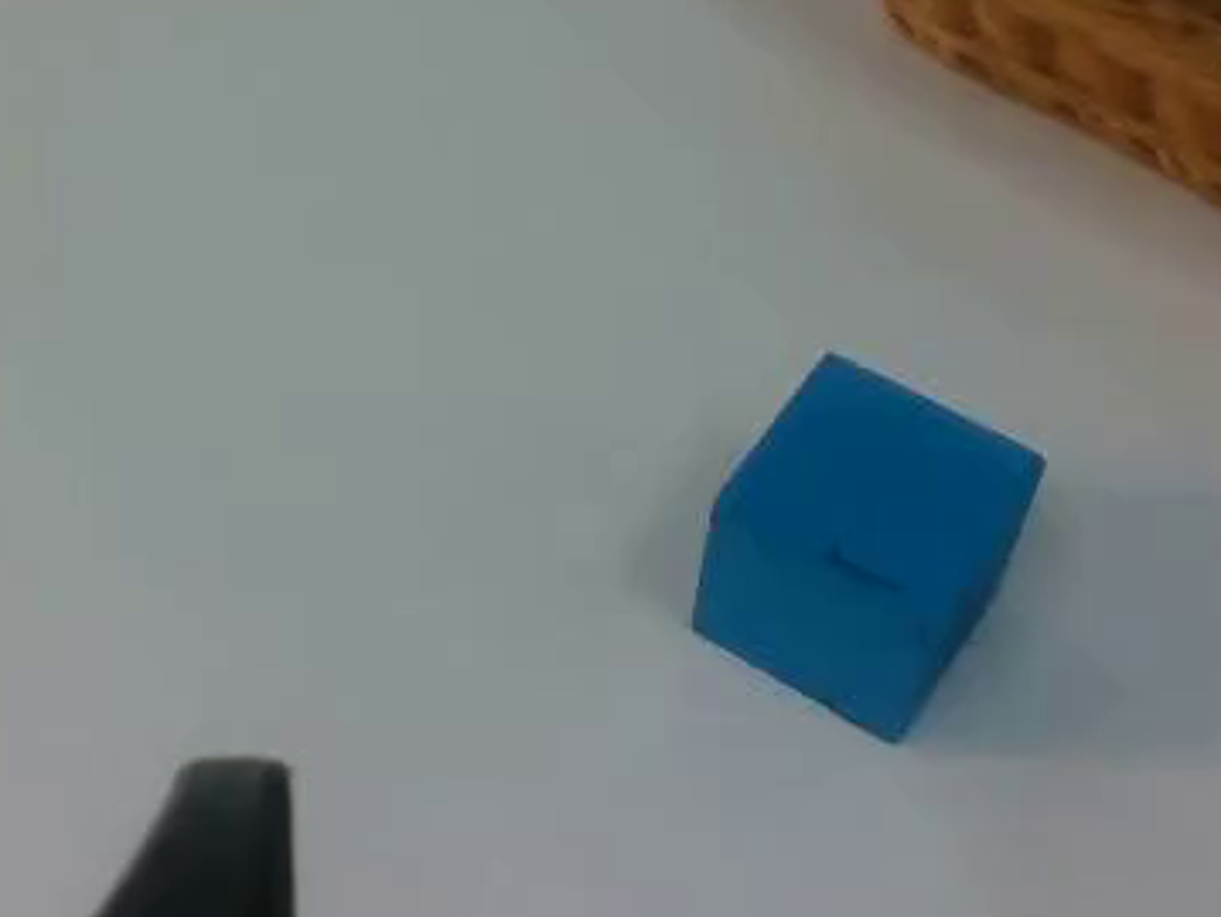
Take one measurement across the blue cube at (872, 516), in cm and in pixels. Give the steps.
Actual size ≈ 6.7 cm
Edges: (778, 681), (938, 403)
Apparent size = sqrt((938 - 778)^2 + (681 - 403)^2) = 321 px
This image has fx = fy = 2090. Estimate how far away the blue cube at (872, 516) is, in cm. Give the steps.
Distance = focal length * actual size / apparent size = 2090 * 6.7 / 321 = 43.6 cm
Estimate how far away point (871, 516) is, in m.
0.414
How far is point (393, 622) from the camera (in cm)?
45.6
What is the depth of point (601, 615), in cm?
45.6
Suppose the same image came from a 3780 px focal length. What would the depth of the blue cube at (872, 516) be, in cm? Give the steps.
Distance = focal length * actual size / apparent size = 3780 * 6.7 / 321 = 78.9 cm
